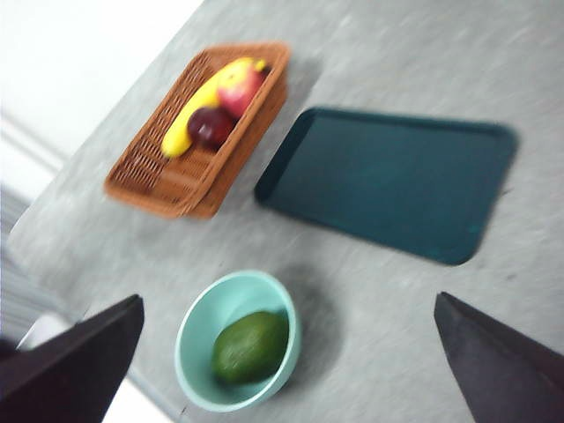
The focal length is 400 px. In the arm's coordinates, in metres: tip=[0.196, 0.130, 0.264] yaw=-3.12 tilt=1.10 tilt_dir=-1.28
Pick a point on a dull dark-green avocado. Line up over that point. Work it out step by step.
Dull dark-green avocado: at (251, 346)
Going straight down, the gripper lands: below the picture
Gap right in the picture ≈ -0.136 m
Gap up in the picture ≈ 0.066 m
Picture right, in the arm's axes = (cos(yaw), sin(yaw)) = (cos(-3.12), sin(-3.12)) = (-1.000, -0.022)
Picture up, in the arm's axes = (-sin(yaw), cos(yaw)) = (0.022, -1.000)
Move = gap right * picture right + gap up * picture up = -0.136 * (-1.000, -0.022) + 0.066 * (0.022, -1.000) = (0.137, -0.063) m
Target = tip + move = (0.196, 0.130) + (0.137, -0.063) = (0.333, 0.067) m
Length of the move = sqrt(0.137^2 + (-0.063)^2) = 0.151 m
Lined up to begin with (within 0.02 m)? 0.151 >= 0.02, so no
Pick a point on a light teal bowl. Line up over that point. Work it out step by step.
Light teal bowl: at (196, 338)
Going straight down, the gripper lands: below the picture
Gap right in the picture ≈ -0.201 m
Gap up in the picture ≈ 0.084 m
Picture right, in the arm's axes = (cos(yaw), sin(yaw)) = (cos(-3.12), sin(-3.12)) = (-1.000, -0.022)
Picture up, in the arm's axes = (-sin(yaw), cos(yaw)) = (0.022, -1.000)
Move = gap right * picture right + gap up * picture up = -0.201 * (-1.000, -0.022) + 0.084 * (0.022, -1.000) = (0.203, -0.080) m
Target = tip + move = (0.196, 0.130) + (0.203, -0.080) = (0.399, 0.050) m
Length of the move = sqrt(0.203^2 + (-0.080)^2) = 0.218 m
Lined up to begin with (within 0.02 m)? 0.218 >= 0.02, so no
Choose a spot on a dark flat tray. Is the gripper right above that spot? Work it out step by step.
Dark flat tray: at (397, 181)
Going straight down, the gripper lands: below the picture
Gap right in the picture ≈ 0.010 m
Gap up in the picture ≈ 0.232 m
Picture right, in the arm's axes = (cos(yaw), sin(yaw)) = (cos(-3.12), sin(-3.12)) = (-1.000, -0.022)
Picture up, in the arm's axes = (-sin(yaw), cos(yaw)) = (0.022, -1.000)
Move = gap right * picture right + gap up * picture up = 0.010 * (-1.000, -0.022) + 0.232 * (0.022, -1.000) = (-0.005, -0.232) m
Target = tip + move = (0.196, 0.130) + (-0.005, -0.232) = (0.191, -0.102) m
Length of the move = sqrt((-0.005)^2 + (-0.232)^2) = 0.232 m
Lined up (within 0.02 m)? 0.232 >= 0.02, so no
